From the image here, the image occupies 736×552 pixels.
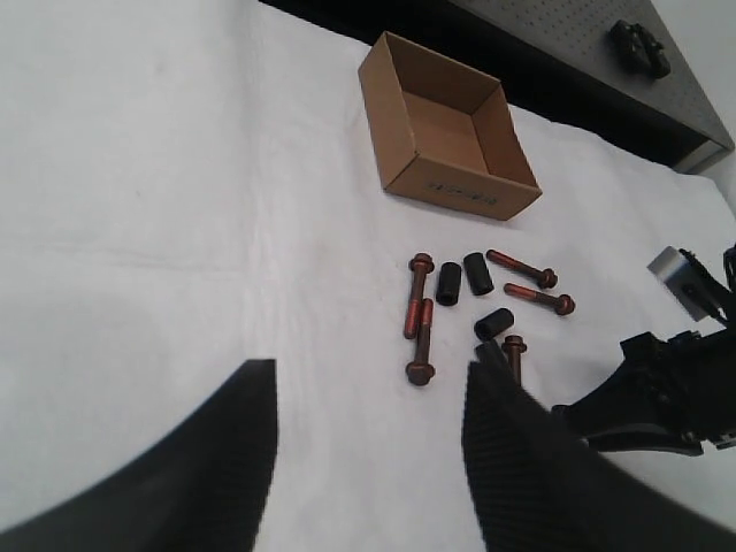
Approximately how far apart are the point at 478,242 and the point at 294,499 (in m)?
0.29

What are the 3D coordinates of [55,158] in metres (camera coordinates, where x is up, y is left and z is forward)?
(0.056, 0.187, 0.343)

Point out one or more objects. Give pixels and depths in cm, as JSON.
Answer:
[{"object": "box", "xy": [449, 143], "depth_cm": 57.4}]

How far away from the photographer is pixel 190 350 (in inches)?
12.90

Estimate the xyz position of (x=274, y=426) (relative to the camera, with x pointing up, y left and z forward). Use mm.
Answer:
(-35, 19, 115)

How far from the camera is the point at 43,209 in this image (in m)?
0.32

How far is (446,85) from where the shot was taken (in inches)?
22.76

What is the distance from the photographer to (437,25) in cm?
62.2

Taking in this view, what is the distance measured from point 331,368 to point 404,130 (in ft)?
0.68

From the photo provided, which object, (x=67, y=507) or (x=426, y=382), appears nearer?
(x=67, y=507)

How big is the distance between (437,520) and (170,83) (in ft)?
1.16

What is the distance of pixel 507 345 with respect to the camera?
0.46 metres

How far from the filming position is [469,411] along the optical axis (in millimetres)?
112

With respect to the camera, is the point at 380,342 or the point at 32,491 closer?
the point at 32,491

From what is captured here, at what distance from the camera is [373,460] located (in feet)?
1.15

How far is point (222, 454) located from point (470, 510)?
0.33m

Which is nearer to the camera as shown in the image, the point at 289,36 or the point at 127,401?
the point at 127,401

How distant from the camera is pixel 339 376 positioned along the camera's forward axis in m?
0.37
